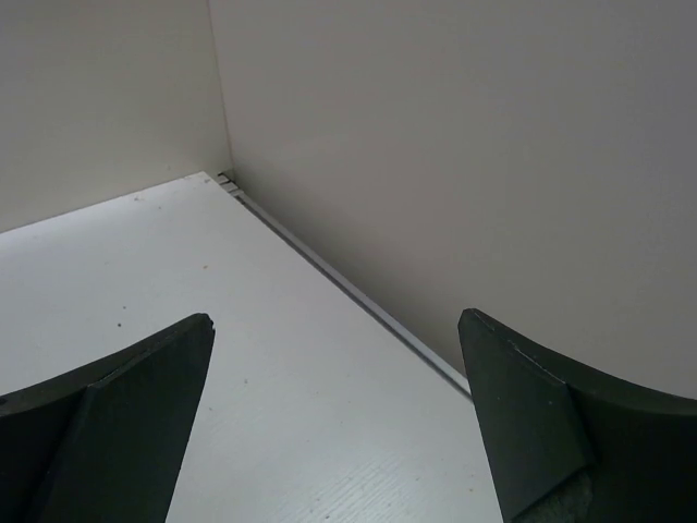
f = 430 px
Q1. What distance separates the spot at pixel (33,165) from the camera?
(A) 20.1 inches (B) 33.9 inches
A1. (A) 20.1 inches

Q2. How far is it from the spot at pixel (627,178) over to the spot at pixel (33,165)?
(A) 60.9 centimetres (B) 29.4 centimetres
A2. (A) 60.9 centimetres

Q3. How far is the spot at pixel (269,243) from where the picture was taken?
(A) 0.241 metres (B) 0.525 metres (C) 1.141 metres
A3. (B) 0.525 metres

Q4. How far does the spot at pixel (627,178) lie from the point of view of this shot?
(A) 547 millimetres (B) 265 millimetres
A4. (B) 265 millimetres

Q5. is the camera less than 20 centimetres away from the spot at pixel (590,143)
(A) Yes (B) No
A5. (B) No

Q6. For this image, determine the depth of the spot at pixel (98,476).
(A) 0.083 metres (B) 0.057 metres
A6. (A) 0.083 metres

